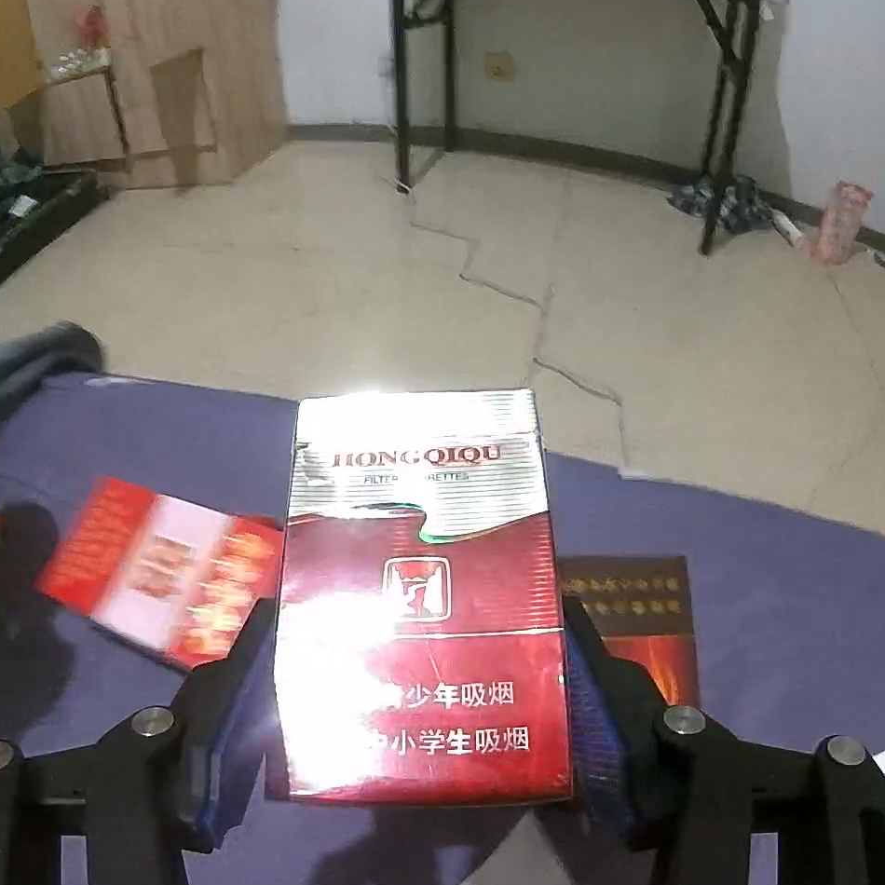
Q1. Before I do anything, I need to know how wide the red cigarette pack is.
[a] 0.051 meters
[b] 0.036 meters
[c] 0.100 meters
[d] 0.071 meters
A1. a

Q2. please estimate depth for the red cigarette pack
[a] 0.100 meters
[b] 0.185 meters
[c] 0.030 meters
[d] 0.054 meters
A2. a

